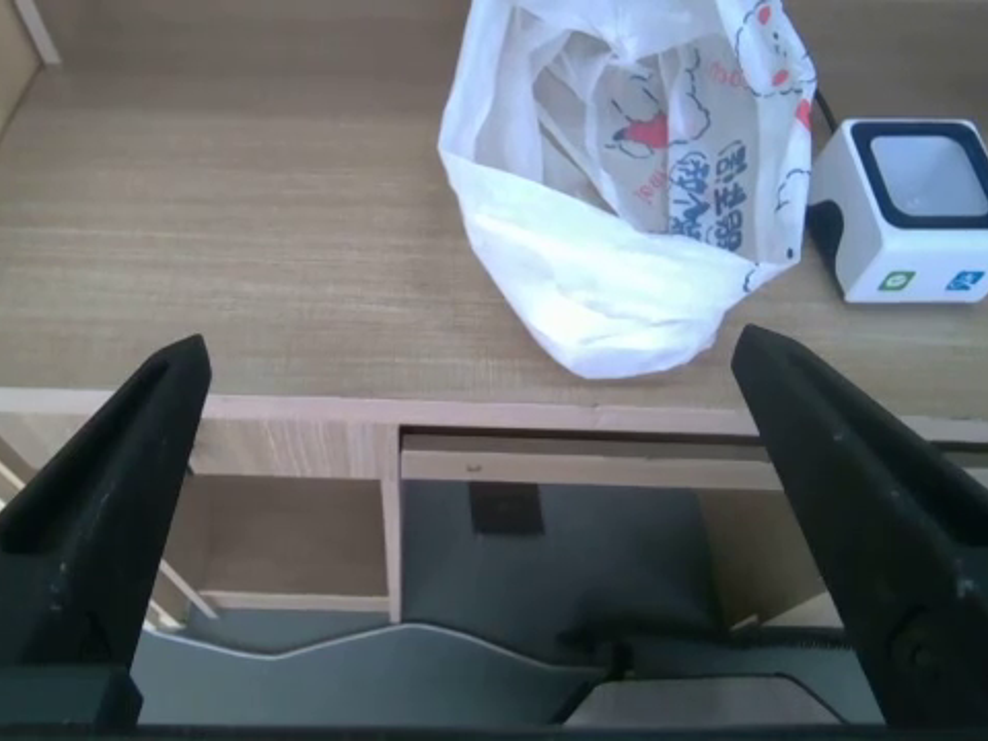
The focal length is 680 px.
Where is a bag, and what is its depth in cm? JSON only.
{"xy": [626, 143], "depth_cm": 52.7}
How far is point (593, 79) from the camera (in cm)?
55.8
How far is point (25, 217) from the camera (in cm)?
47.2
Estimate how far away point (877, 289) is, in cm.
43.6
